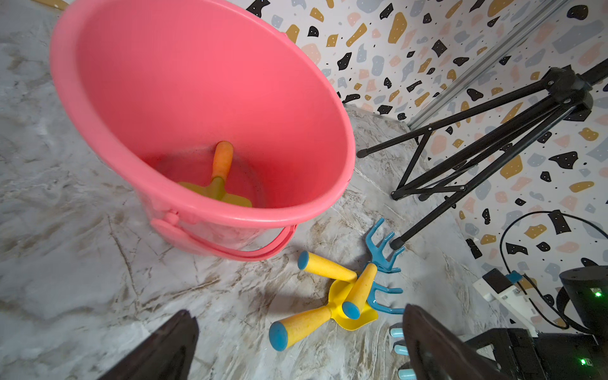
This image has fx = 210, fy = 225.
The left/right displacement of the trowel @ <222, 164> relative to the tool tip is 0.098 m to the left.
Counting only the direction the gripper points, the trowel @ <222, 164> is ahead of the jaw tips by 0.196 m.
